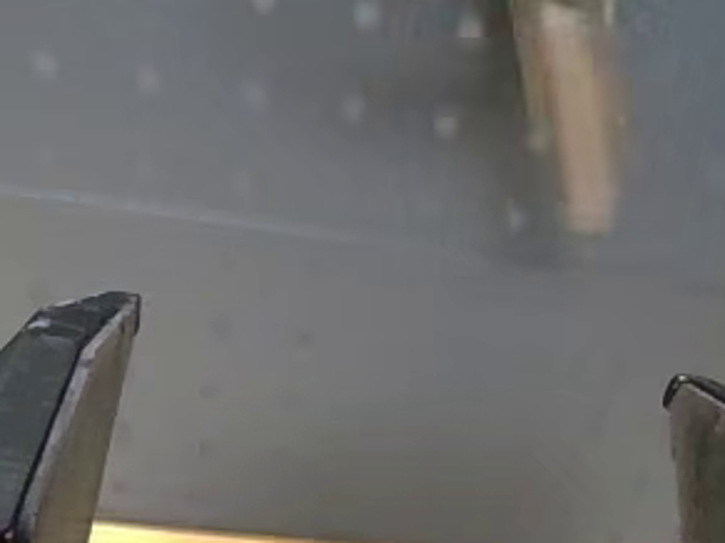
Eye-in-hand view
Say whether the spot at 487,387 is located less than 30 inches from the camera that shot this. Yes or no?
Yes
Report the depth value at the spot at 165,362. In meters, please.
About 0.275 meters.
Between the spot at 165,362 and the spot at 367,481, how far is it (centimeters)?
About 7.7 centimeters apart.
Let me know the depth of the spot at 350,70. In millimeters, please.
That's 225 millimeters.
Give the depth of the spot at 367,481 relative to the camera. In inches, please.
Looks like 12.1 inches.
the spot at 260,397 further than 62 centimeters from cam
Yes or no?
No
